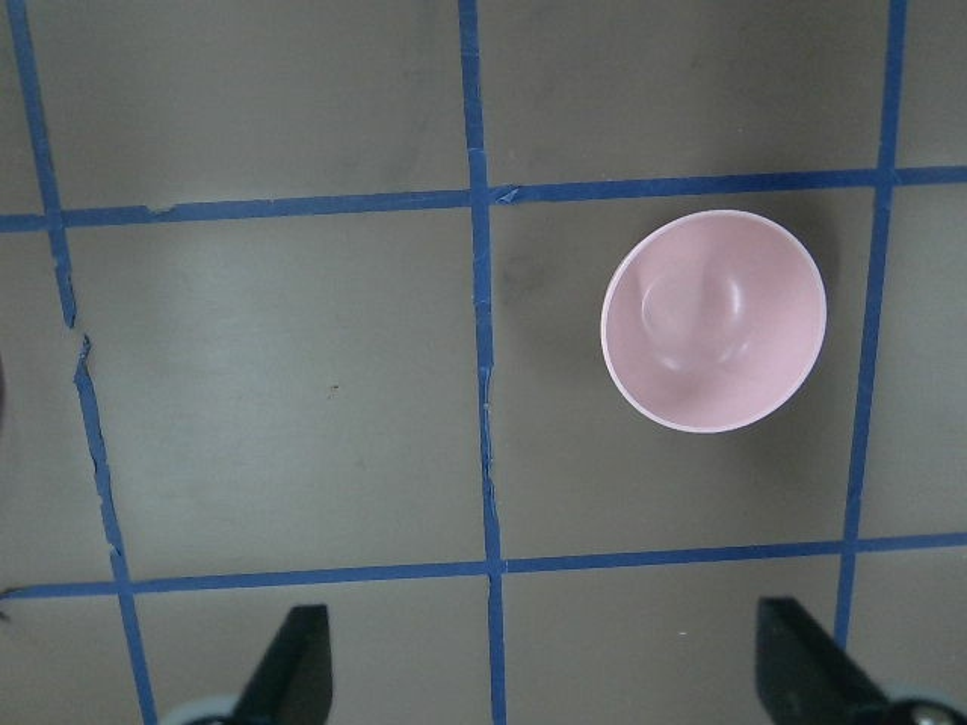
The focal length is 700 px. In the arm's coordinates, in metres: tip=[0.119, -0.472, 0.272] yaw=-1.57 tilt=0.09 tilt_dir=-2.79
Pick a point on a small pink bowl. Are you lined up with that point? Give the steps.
Small pink bowl: pixel (713, 316)
Where the gripper would land: (496, 377)
Gap right in the picture: about 0.130 m
Gap up in the picture: about 0.035 m
Picture right, in the arm's axes = (cos(yaw), sin(yaw)) = (cos(-1.57), sin(-1.57)) = (0.001, -1.000)
Picture up, in the arm's axes = (-sin(yaw), cos(yaw)) = (1.000, 0.001)
Move = gap right * picture right + gap up * picture up = 0.130 * (0.001, -1.000) + 0.035 * (1.000, 0.001) = (0.035, -0.130) m
New position = tip + move = (0.119, -0.472) + (0.035, -0.130) = (0.154, -0.602) m
Length of the move = sqrt(0.035^2 + (-0.130)^2) = 0.135 m
Lined up (within 0.02 m)? 0.135 >= 0.02, so no
